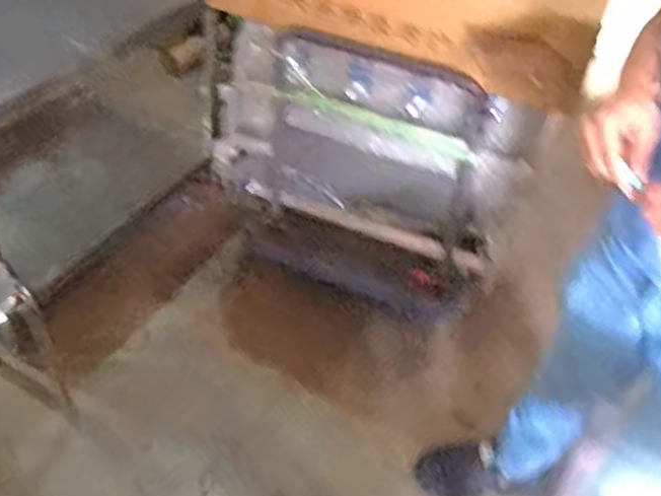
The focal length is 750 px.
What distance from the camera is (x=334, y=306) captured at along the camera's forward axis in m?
1.914

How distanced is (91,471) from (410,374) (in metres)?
0.750

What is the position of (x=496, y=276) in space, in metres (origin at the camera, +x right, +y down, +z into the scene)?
(0.428, 0.072, 1.957)

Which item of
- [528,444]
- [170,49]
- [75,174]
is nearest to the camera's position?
[528,444]

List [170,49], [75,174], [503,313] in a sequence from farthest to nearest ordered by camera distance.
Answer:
[170,49] > [75,174] > [503,313]

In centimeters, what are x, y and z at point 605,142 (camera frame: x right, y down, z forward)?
(32.2, -12.4, 87.5)

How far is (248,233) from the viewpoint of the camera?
6.870 ft

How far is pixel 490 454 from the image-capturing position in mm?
1670

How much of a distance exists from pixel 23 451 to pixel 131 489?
27.9 cm

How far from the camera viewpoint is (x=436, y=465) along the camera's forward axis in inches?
67.85

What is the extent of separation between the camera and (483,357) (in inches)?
69.89

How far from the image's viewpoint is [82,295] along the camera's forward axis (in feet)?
6.614

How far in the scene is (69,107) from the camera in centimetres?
205.9

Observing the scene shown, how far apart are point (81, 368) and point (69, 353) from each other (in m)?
0.053

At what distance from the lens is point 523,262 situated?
6.444ft

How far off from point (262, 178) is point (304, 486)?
778mm

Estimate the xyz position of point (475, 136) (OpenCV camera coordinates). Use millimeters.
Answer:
(315, -242, 1616)

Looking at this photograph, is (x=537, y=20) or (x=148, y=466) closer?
(x=537, y=20)

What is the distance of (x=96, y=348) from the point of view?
193.9cm

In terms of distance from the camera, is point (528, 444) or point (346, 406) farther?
point (346, 406)

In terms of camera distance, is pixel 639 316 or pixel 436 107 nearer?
pixel 639 316

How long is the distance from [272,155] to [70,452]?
0.849 m

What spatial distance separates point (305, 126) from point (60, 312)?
2.640 ft
